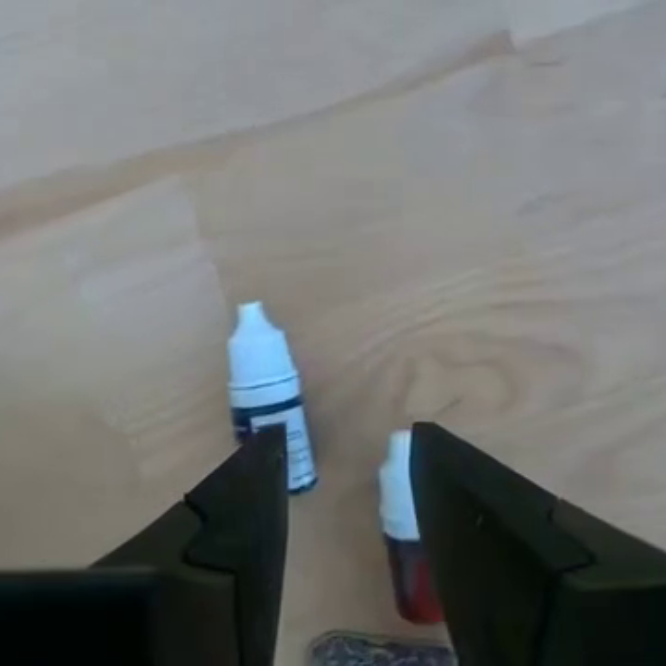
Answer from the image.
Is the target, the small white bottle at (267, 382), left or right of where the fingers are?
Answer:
Left.
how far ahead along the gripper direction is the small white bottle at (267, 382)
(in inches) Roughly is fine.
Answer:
About 2 in.
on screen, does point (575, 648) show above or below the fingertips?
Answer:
Below.
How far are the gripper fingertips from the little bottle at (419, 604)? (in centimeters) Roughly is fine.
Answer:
About 8 cm.
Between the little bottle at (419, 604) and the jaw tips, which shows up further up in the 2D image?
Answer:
The jaw tips.
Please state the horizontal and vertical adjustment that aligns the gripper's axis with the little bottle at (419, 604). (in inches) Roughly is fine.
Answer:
Right by 1 in, down by 3 in.
